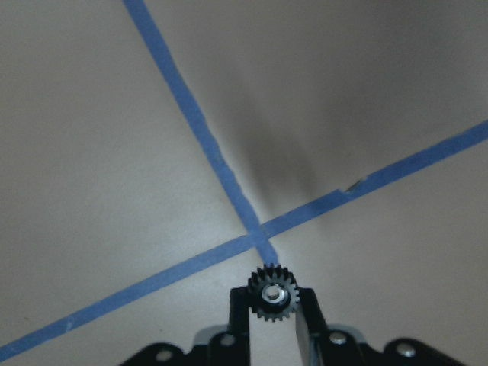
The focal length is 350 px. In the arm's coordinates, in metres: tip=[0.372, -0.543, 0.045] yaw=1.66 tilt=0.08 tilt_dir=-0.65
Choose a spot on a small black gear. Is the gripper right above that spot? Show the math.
Small black gear: pixel (271, 286)
Spot straight below the gripper: (270, 265)
Gap right in the image ≈ 0.000 m
Gap up in the image ≈ 0.018 m (measured parallel to the ground, though from here the point appears below the landing spot)
Image right, in the arm's axes = (cos(yaw), sin(yaw)) = (cos(1.66), sin(1.66)) = (-0.089, 0.996)
Image up, in the arm's axes = (-sin(yaw), cos(yaw)) = (-0.996, -0.089)
Move = gap right × image right + gap up × image up = 0.000 × (-0.089, 0.996) + 0.018 × (-0.996, -0.089) = (-0.018, -0.002) m
Goal = tip + move = (0.372, -0.543) + (-0.018, -0.002) = (0.354, -0.545) m
Length of the move = √((-0.018)² + (-0.002)²) = 0.018 m
Lined up (within 0.02 m)? 0.018 < 0.02, so yes
